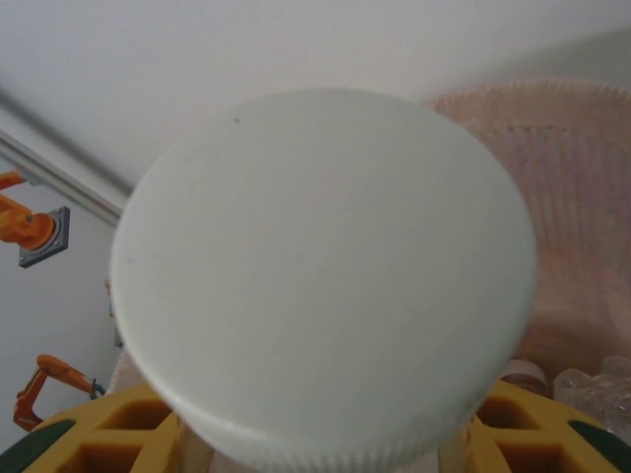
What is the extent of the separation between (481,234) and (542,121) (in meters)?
0.116

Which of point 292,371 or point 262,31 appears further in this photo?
point 262,31

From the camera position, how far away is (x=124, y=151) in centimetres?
60.7

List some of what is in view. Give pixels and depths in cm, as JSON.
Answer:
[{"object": "bin", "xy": [577, 207], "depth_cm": 15.9}]

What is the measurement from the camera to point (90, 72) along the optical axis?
426mm

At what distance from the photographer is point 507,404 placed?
0.069 metres

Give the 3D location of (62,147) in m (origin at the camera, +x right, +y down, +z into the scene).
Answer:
(-0.453, -0.158, 0.687)

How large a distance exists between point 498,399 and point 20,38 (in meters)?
0.555

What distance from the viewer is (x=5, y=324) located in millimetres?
648

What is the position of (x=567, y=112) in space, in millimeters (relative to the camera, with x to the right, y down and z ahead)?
(88, -43, 134)

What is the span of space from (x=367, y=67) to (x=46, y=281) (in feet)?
2.291

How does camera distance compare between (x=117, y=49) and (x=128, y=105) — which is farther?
(x=128, y=105)

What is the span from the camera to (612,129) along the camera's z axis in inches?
5.03

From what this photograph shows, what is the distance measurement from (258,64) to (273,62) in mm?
16

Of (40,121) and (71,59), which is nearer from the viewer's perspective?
(71,59)

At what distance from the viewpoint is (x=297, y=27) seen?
26.3 cm

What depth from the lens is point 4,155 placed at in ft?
2.071

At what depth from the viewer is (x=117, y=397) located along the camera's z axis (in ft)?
0.234
